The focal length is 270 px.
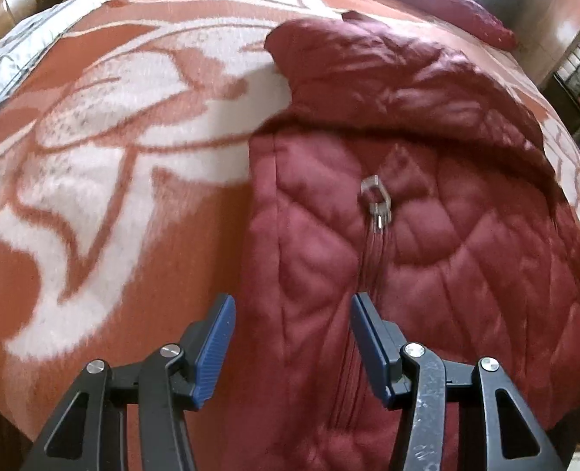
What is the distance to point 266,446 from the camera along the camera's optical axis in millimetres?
98

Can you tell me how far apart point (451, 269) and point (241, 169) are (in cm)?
18.0

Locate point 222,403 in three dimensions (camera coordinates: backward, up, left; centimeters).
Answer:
(-13.7, -10.3, 4.1)

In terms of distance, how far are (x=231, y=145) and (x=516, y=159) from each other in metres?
0.33

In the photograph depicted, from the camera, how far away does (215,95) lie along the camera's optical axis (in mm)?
259

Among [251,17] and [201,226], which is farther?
[251,17]

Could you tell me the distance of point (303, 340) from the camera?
0.12 metres

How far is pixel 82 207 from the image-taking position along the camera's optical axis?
0.576ft

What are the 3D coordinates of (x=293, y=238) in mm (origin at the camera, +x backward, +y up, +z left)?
(-149, -2, -2)

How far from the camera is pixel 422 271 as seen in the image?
158mm

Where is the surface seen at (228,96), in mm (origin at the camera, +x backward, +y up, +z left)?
(-261, 152, 68)

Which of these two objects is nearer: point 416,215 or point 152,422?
point 152,422

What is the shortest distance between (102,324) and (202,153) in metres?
0.16

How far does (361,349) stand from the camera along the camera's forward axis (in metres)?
0.09

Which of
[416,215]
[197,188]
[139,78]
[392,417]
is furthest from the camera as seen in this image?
[139,78]

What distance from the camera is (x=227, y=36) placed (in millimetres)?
320

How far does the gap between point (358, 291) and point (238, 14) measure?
19.68 inches

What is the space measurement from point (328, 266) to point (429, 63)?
24.1 cm

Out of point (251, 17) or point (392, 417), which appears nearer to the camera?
point (392, 417)

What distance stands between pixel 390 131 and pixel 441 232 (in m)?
0.10

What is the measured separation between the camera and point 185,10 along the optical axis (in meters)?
0.35

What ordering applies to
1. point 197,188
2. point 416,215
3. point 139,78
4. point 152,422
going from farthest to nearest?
point 139,78
point 197,188
point 416,215
point 152,422

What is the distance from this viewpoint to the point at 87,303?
0.484 feet
